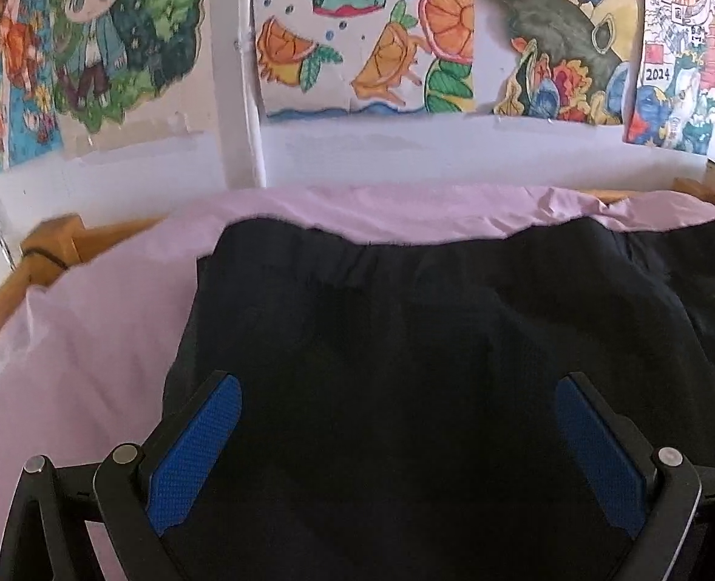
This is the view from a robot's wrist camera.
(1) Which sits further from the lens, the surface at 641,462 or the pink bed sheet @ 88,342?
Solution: the pink bed sheet @ 88,342
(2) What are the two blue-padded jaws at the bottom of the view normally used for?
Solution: Gripping and picking up objects
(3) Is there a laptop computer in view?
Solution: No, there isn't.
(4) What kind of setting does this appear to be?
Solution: It appears to be a bed with a wooden frame, beside a pale wall decorated with colourful drawings.
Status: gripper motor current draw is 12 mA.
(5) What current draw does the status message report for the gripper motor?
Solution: 12 mA
